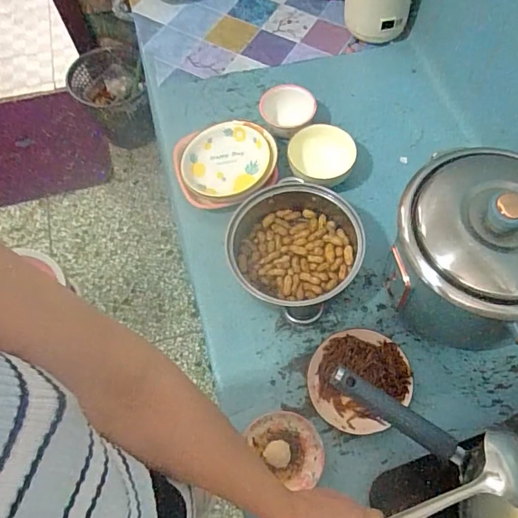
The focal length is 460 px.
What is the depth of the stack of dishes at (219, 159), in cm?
94.0
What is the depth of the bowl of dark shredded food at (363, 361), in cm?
76.4
